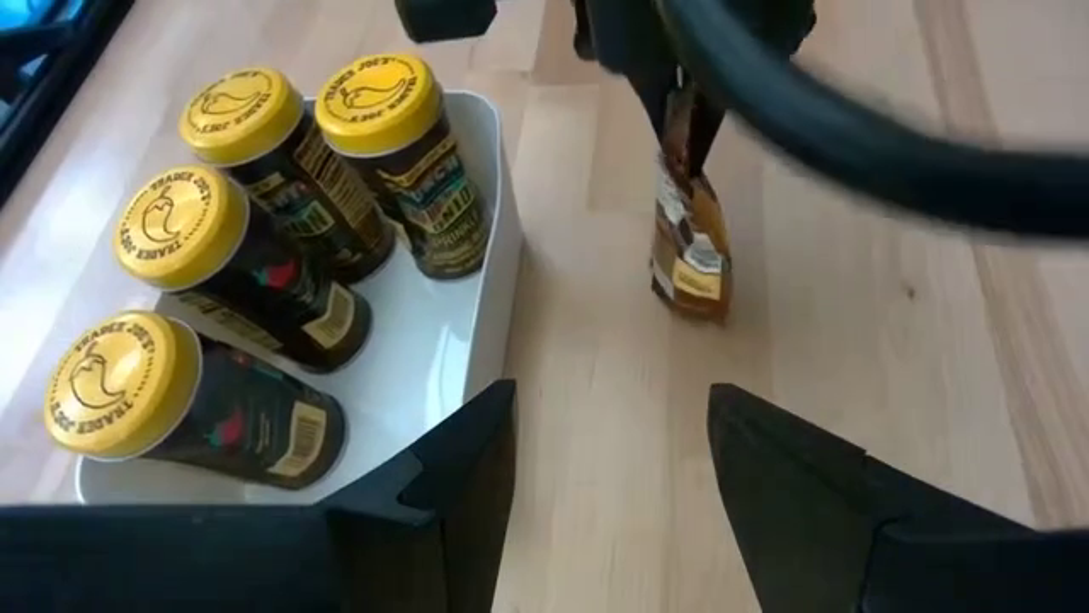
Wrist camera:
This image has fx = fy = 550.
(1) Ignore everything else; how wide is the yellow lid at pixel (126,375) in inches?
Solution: 1.8
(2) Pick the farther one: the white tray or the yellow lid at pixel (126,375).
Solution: white tray
